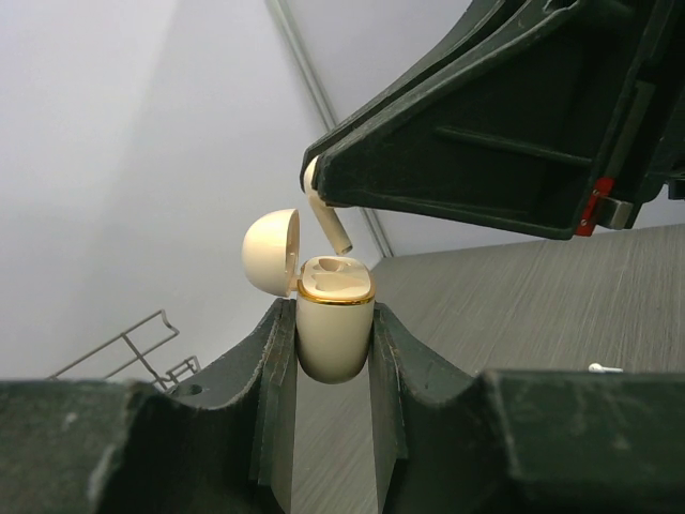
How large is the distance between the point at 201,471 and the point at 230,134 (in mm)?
862

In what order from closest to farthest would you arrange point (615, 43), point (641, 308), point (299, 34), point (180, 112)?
point (615, 43) → point (641, 308) → point (180, 112) → point (299, 34)

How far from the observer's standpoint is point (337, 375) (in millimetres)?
118

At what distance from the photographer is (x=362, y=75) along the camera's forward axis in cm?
91.4

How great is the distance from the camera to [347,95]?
0.964 meters

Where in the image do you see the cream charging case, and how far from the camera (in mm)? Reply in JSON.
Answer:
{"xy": [334, 337], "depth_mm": 113}

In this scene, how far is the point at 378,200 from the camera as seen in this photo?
119 mm

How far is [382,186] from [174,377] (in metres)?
0.538

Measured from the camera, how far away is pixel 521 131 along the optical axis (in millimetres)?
122

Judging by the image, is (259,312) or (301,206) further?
(301,206)

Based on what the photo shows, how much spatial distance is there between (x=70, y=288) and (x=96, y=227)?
0.103m

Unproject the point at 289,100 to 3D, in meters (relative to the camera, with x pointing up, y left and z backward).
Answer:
(0.361, 0.123, -0.951)

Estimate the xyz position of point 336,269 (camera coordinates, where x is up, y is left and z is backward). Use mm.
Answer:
(-3, 2, -132)

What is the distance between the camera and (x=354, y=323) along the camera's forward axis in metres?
0.113

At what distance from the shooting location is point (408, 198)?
0.121 meters

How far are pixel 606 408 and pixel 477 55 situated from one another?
0.346 feet

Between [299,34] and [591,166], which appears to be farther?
[299,34]

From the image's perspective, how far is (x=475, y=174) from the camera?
0.405ft
